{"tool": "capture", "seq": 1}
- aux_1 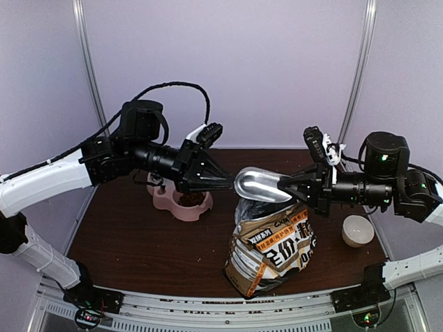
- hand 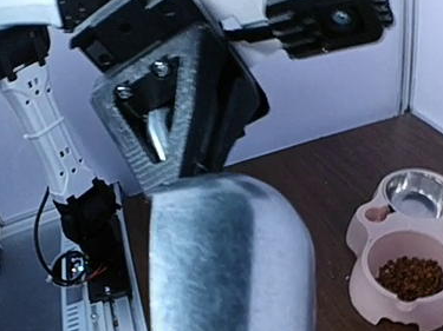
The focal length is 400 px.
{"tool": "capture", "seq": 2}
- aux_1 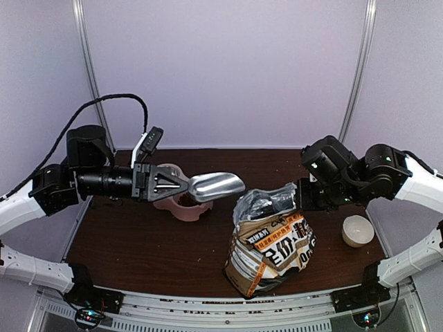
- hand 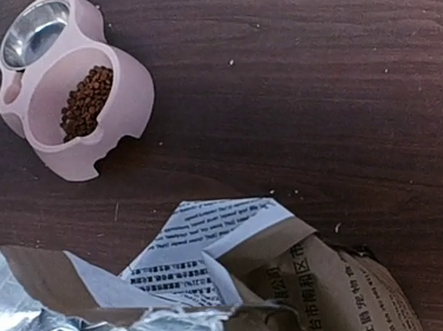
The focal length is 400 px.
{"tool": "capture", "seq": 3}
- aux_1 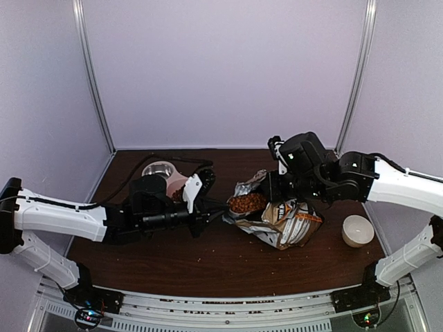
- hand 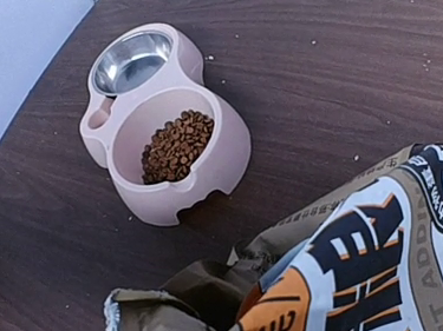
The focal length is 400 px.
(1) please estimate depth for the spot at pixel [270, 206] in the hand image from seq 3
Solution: Maybe 384 millimetres.
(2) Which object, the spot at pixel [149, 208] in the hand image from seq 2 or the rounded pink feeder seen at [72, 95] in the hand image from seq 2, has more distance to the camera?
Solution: Farther: the rounded pink feeder seen at [72, 95] in the hand image from seq 2
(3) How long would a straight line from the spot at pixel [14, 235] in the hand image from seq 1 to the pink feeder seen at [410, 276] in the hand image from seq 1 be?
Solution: I'd say 734 millimetres.
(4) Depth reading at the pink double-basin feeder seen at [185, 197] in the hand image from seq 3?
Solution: That's 386 millimetres.
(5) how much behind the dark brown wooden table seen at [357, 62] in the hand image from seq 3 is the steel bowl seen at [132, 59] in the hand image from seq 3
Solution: It's 87 millimetres farther away.
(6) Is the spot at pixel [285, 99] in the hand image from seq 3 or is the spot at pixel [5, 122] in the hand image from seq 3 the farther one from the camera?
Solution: That's the spot at pixel [5, 122] in the hand image from seq 3.
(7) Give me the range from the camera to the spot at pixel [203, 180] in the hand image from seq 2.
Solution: Approximately 382 millimetres.
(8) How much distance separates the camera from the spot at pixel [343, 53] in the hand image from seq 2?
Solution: Its depth is about 380 millimetres.
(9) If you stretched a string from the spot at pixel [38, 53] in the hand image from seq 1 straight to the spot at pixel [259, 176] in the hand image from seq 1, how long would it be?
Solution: Best guess: 470 millimetres.
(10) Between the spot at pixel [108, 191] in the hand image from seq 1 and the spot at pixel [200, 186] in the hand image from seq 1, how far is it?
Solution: Best guess: 536 millimetres.
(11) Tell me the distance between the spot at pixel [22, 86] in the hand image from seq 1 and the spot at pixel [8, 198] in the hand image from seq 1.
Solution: ~401 millimetres
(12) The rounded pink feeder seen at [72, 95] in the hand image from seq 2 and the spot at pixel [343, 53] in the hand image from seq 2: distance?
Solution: The distance is about 318 millimetres.
